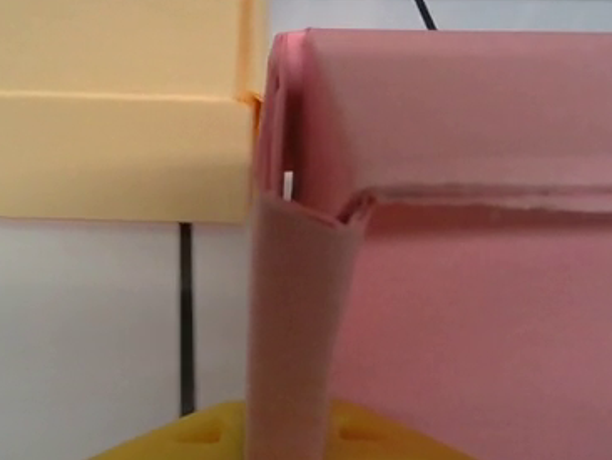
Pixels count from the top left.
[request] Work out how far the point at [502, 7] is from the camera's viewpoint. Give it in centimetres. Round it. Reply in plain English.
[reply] Relative to the camera, the point at [502, 7] sits at a depth of 28cm.
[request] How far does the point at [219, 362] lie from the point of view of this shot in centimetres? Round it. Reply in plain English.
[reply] The distance from the camera to the point at [219, 362] comes out to 16cm.
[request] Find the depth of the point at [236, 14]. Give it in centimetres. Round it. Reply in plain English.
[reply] The point at [236, 14] is at a depth of 19cm.
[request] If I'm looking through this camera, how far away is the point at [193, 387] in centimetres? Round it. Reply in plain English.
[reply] The point at [193, 387] appears at a camera distance of 16cm.
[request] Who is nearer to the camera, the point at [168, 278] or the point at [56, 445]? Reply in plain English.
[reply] Looking at the point at [168, 278] and the point at [56, 445], what sits nearer the lens is the point at [56, 445].
